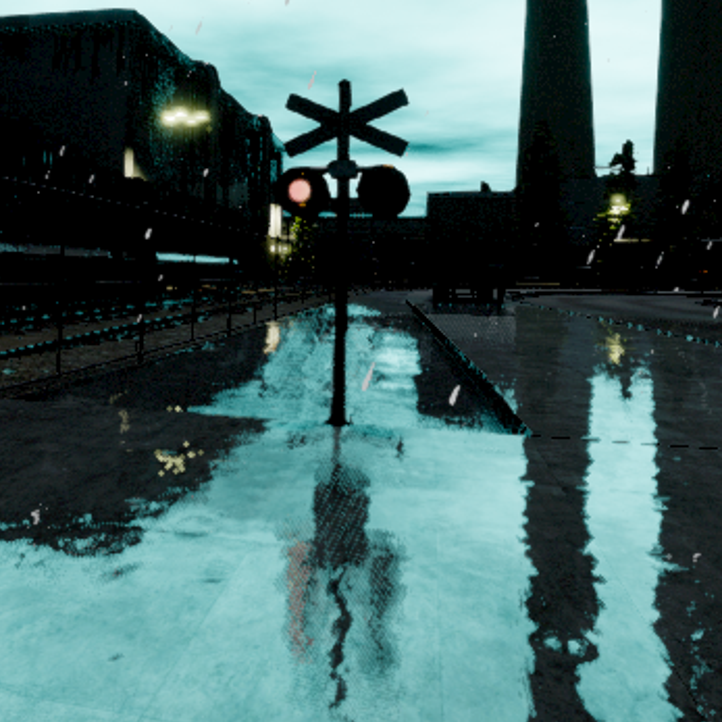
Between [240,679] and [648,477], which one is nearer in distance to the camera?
[240,679]

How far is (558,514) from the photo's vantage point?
3.85m

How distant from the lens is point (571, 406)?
6811mm

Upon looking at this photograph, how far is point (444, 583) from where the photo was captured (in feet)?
9.71

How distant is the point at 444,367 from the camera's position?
12.6 meters

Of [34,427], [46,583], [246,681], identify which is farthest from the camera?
[34,427]

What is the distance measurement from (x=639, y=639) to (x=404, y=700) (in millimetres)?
949

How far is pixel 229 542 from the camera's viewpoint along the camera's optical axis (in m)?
3.21

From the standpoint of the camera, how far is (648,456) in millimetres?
5141

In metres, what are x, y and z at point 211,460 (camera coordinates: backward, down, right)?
(-4.43, 0.62, -1.00)

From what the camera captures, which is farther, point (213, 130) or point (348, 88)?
point (213, 130)

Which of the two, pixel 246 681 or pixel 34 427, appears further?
pixel 34 427

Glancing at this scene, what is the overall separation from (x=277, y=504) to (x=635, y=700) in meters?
1.91

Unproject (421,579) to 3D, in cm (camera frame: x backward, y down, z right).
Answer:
(-298, 86, 22)

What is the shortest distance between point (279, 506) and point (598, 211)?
85.4 meters

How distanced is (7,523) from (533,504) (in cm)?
274

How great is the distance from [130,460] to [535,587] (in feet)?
8.44

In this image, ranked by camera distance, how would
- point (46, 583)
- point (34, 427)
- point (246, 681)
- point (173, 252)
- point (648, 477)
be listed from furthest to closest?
point (173, 252) → point (34, 427) → point (648, 477) → point (46, 583) → point (246, 681)

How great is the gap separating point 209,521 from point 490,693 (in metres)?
1.64

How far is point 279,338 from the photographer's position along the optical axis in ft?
45.0

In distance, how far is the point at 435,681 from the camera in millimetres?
2300

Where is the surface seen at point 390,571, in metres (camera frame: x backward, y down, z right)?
(-3.03, 0.85, 0.10)

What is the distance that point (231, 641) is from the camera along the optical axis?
7.90 ft
